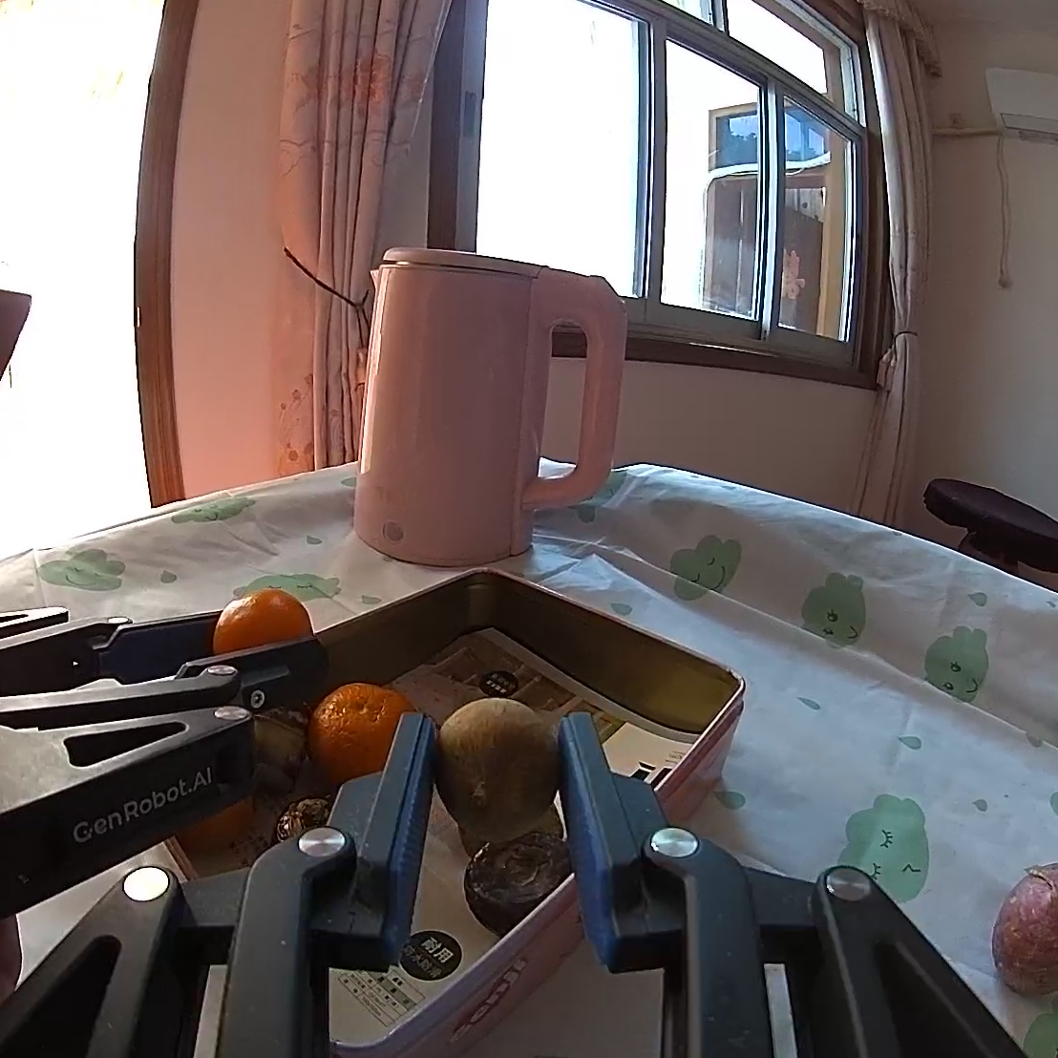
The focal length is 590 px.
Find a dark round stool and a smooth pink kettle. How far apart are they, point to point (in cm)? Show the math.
Dark round stool: pixel (952, 504), depth ≈ 147.2 cm
Smooth pink kettle: pixel (448, 487), depth ≈ 39.4 cm
Gap in the image plane ≈ 155.9 cm
Depth gap = 147.2 − 39.4 = 107.8 cm
Straight-line distance = √(gap in the image plane² + depth gap²) = √(155.9² + 107.8²) = 189.5 cm
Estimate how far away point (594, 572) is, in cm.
39.6
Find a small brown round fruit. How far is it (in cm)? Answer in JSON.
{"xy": [496, 763], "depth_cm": 10.9}
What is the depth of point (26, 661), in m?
0.129
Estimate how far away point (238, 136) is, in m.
0.727
